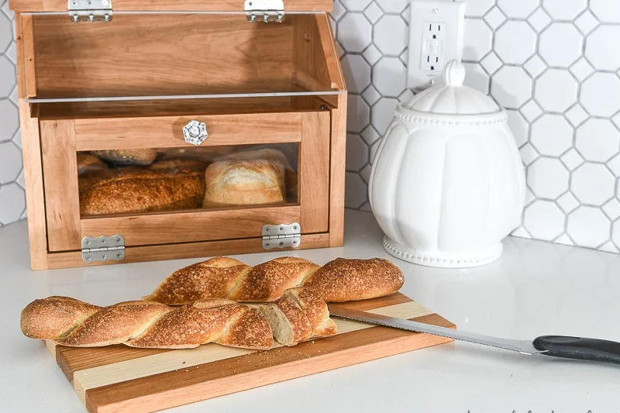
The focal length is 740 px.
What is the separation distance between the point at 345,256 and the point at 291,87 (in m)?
0.38

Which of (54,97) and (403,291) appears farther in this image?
(54,97)

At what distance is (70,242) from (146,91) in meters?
0.37

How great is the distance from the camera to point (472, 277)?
1141mm

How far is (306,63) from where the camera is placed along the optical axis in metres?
1.36

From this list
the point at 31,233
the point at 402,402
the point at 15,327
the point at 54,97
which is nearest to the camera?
the point at 402,402

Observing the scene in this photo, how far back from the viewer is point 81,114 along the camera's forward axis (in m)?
1.28

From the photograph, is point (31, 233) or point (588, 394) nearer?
point (588, 394)

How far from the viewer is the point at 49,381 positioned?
81 centimetres

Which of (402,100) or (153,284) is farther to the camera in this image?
(402,100)

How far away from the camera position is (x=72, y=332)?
2.70 feet

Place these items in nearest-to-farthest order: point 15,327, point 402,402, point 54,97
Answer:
point 402,402 < point 15,327 < point 54,97

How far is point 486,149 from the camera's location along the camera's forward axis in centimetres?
113

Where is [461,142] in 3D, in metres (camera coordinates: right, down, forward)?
(0.23, -0.10, 1.12)

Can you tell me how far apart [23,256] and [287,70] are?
0.59m

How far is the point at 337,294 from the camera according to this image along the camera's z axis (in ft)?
3.08

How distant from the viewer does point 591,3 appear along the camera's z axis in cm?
118

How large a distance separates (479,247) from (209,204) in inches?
17.3

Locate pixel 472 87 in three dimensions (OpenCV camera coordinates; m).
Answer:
(0.29, -0.21, 1.32)

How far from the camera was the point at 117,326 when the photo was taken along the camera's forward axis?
31.8 inches

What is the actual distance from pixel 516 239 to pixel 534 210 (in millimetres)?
61

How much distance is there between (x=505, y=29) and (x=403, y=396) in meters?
0.73

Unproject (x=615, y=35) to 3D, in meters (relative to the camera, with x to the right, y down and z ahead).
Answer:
(0.48, -0.27, 1.17)
